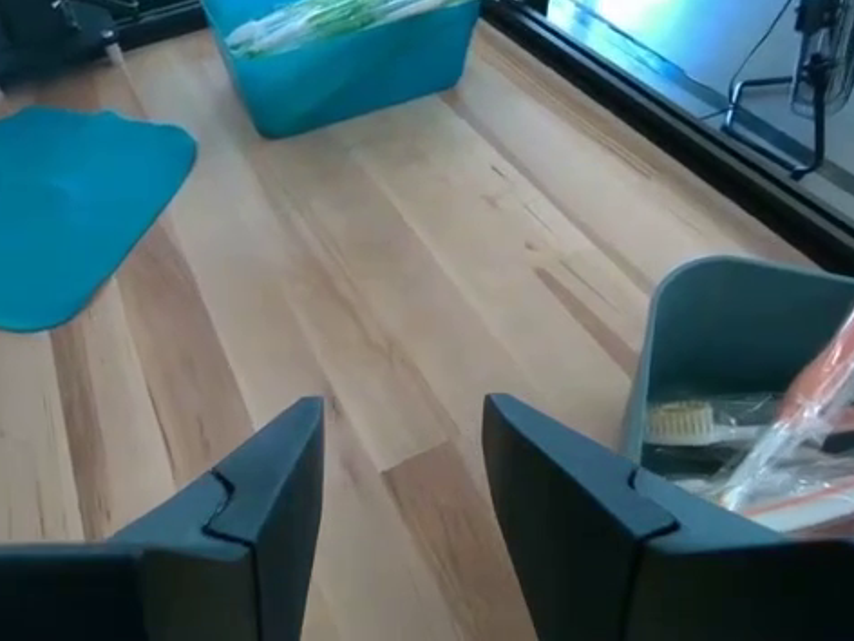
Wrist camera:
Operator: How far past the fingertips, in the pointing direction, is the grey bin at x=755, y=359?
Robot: Approx. 5.3 in.
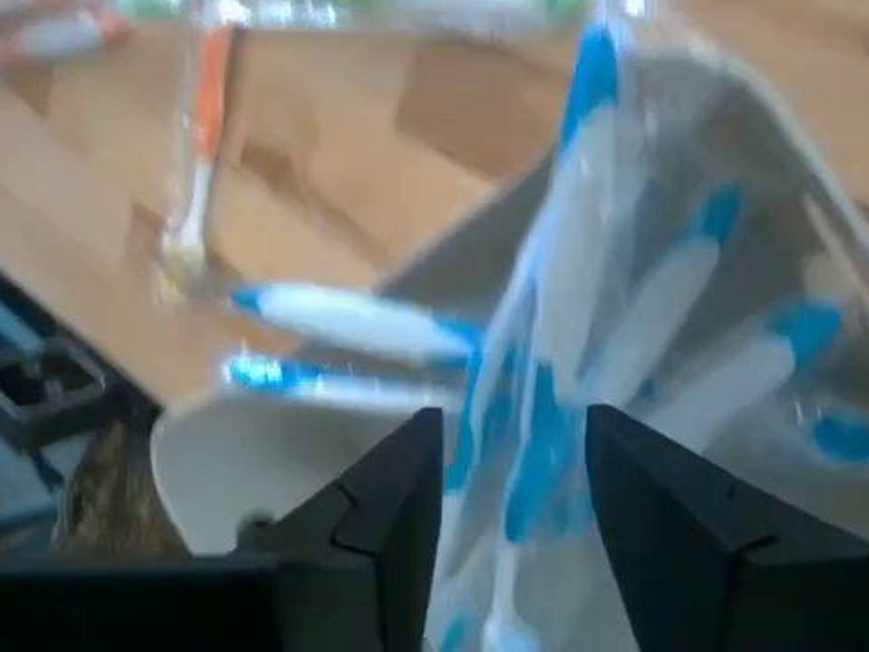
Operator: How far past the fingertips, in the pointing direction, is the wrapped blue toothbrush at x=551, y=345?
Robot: Approx. 1.2 in.
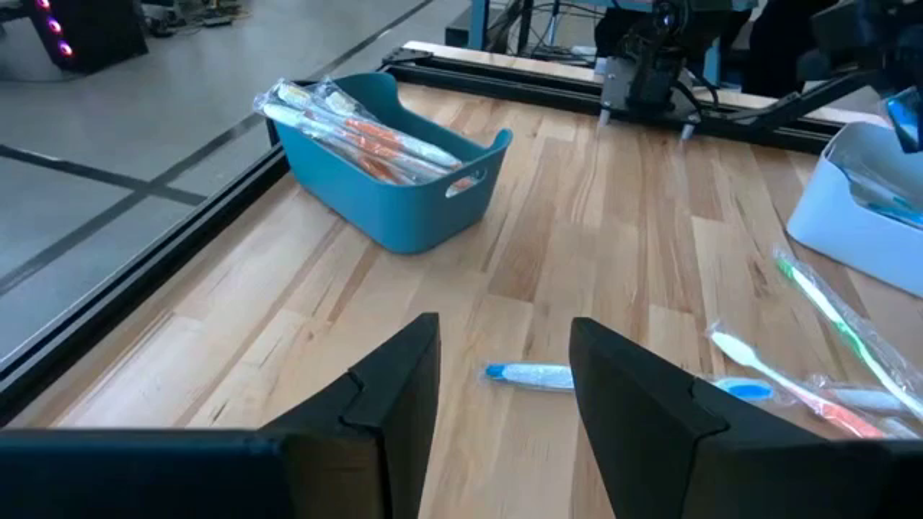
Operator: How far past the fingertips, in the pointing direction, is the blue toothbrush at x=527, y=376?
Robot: Approx. 6.6 in.
